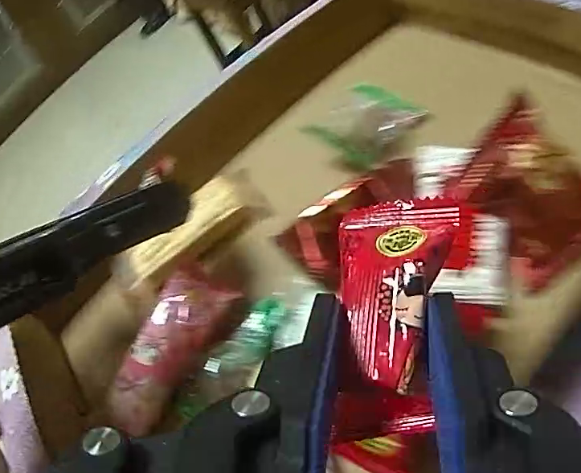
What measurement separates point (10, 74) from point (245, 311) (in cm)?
301.9

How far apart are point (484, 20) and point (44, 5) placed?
2.98m

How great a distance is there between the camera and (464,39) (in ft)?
0.85

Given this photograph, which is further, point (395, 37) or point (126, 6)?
point (126, 6)

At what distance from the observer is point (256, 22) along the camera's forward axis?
138.4 cm

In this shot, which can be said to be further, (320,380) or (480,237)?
(480,237)

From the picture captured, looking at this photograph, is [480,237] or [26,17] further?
[26,17]

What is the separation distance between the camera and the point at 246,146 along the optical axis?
0.925 ft

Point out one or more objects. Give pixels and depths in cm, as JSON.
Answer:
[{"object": "longer red snack packet", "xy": [396, 294], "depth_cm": 11.9}]

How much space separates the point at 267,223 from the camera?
24.0 centimetres

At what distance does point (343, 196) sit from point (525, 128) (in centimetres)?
7.4

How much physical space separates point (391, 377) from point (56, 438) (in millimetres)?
159

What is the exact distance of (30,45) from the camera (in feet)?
8.26

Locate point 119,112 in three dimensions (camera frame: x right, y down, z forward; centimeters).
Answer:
(-80.8, -54.6, 214.8)

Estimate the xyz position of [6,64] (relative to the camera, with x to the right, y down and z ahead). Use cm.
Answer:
(-174.5, -93.8, 247.6)

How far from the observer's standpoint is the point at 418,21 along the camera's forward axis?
280mm

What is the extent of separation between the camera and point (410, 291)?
11.8 cm

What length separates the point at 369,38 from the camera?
0.962 feet
